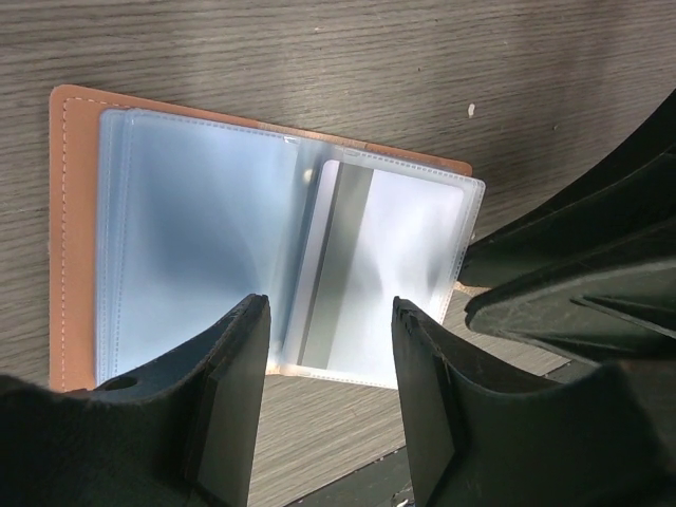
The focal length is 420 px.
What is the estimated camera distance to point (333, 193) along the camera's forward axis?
14.9 cm

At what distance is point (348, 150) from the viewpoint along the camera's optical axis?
5.76 inches

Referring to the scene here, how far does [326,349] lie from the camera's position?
168mm

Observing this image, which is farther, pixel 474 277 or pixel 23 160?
pixel 474 277

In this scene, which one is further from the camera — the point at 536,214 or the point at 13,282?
the point at 536,214

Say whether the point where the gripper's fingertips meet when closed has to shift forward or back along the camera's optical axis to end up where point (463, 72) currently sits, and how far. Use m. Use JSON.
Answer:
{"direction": "forward", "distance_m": 0.021}

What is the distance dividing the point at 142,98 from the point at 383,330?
11.9 cm

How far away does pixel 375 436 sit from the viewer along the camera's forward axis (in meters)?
0.233

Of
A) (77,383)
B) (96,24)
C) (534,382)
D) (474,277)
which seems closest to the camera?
(534,382)

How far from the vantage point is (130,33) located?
11.7 cm

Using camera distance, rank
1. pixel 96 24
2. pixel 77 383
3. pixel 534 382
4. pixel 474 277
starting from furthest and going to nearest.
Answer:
pixel 474 277 → pixel 77 383 → pixel 96 24 → pixel 534 382

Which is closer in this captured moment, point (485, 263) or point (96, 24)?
point (96, 24)

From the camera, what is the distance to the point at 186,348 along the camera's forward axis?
9.6 cm

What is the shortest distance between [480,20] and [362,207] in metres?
0.091

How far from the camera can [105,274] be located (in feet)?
0.439

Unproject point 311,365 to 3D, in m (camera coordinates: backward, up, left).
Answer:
(-0.170, -0.045, 0.012)

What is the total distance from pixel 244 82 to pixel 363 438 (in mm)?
190

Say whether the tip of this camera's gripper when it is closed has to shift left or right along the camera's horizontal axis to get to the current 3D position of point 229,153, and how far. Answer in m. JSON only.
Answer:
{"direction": "left", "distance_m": 0.033}

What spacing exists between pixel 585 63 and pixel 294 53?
14.8 centimetres

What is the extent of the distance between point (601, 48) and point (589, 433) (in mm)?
223

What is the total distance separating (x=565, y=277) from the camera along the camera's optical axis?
0.441 feet

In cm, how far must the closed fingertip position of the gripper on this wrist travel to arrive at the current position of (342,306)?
1.5

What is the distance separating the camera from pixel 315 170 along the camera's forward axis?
150 mm

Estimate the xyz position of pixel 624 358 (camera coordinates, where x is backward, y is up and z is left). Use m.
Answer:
(-0.154, -0.039, -0.107)

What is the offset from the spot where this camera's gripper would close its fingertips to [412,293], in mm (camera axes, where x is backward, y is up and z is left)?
(-18, 3, -33)

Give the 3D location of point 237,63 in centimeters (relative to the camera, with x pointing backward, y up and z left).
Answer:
(-13.3, 6.2, 3.3)

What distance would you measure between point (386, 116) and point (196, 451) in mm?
134
